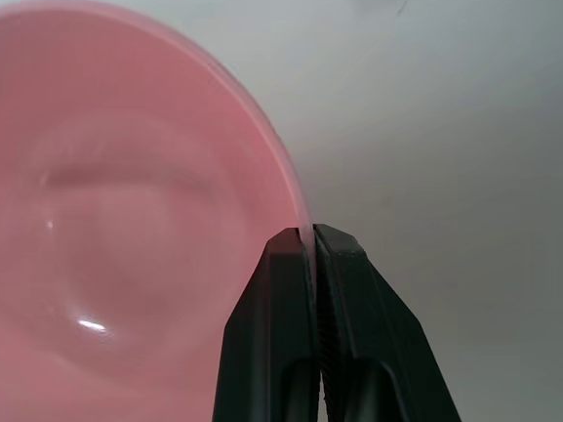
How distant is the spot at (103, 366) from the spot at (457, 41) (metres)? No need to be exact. 0.18 m
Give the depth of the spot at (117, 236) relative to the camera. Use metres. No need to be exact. 0.14 m
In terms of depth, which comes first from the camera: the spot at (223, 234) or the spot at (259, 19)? the spot at (223, 234)
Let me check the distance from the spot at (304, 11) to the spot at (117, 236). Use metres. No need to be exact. 0.12 m
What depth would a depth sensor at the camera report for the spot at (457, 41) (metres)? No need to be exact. 0.15 m
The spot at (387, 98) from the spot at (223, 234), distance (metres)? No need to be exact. 0.08 m
